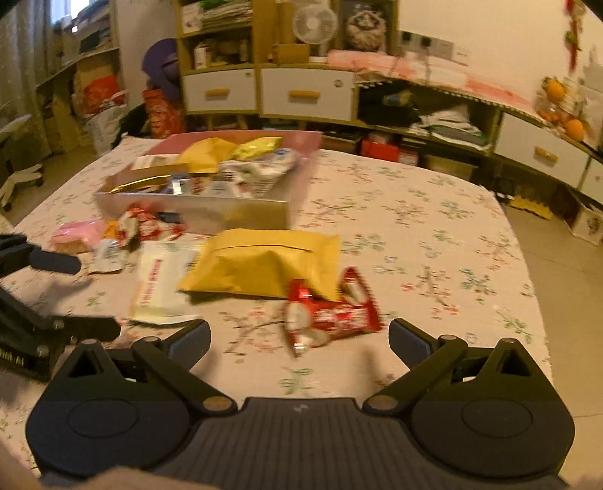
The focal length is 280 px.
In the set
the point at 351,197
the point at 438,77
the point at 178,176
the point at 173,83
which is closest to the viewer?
the point at 178,176

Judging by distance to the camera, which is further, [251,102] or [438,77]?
[251,102]

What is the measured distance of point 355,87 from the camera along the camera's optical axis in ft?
2.85

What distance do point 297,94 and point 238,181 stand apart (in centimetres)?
88.7

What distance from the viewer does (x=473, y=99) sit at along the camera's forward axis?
0.74m

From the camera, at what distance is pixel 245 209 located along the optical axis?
241 mm

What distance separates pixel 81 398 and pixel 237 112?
1246mm

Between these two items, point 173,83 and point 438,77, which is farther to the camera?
point 173,83

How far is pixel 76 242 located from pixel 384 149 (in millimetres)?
1037

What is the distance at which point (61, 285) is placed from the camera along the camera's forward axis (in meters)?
0.22

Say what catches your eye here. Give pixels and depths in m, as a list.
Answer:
- pink box (211, 210): 0.250 m
- bare tablecloth stretch (414, 210): 0.311 m
- red wrapper (332, 313): 0.174 m
- white packet (158, 283): 0.206 m
- pink packet (77, 234): 0.244 m
- big yellow bag (263, 264): 0.196 m

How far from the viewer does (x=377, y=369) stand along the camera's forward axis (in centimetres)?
17.3

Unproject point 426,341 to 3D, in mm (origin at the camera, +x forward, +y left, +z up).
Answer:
(94, -48, -32)

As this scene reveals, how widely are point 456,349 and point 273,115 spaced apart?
115.6 centimetres

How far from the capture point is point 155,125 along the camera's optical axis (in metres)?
1.25

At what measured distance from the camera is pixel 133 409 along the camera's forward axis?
47mm

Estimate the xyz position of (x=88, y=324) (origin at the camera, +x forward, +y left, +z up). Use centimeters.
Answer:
(13.2, 12.9, -4.2)

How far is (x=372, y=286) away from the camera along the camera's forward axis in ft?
0.75
